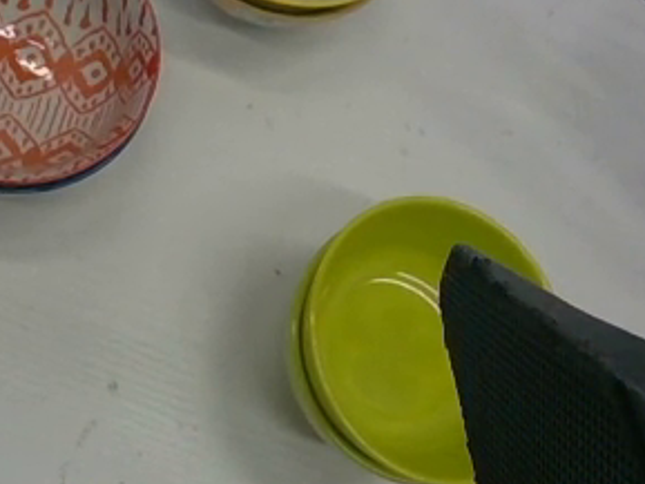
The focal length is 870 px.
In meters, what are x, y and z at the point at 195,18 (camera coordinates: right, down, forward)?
(-0.066, -0.117, 0.443)

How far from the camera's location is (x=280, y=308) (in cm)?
41.6

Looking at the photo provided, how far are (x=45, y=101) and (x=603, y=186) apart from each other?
308 mm

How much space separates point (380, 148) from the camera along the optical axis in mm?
460

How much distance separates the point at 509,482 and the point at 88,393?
11.24 inches

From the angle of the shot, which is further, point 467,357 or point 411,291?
point 411,291

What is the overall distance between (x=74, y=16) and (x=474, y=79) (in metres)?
0.228

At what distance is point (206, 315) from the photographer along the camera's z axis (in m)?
0.403

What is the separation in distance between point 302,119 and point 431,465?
0.595ft

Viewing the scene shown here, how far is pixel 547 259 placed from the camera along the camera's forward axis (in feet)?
1.540

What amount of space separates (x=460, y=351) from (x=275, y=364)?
0.276 metres

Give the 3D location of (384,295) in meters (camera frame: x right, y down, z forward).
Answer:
(0.027, 0.023, 0.399)

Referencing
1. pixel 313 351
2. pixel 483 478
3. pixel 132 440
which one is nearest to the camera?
pixel 483 478

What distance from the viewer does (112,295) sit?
39.0 centimetres

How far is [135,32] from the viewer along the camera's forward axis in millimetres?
360

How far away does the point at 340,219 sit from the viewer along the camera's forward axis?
1.446 ft

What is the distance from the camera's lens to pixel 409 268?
15.76 inches

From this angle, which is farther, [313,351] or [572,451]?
[313,351]

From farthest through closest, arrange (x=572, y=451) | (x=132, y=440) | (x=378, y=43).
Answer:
(x=378, y=43)
(x=132, y=440)
(x=572, y=451)

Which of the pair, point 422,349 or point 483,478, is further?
point 422,349

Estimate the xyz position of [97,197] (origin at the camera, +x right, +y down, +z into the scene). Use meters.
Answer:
(-0.106, -0.021, 0.399)

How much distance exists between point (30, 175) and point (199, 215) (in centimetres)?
9.8

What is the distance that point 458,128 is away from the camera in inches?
18.95
